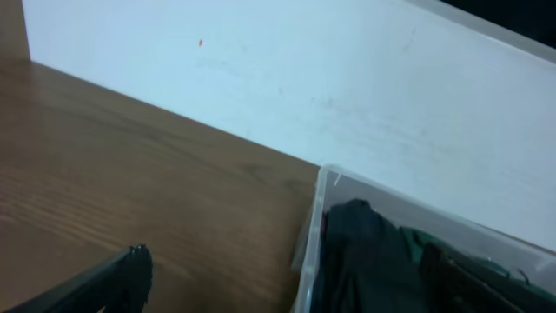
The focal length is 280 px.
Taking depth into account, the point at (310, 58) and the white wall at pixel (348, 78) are 0.083m apart.
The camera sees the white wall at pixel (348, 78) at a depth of 0.542m.
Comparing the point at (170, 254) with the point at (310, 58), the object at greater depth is the point at (310, 58).
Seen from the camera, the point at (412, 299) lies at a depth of 0.236m.
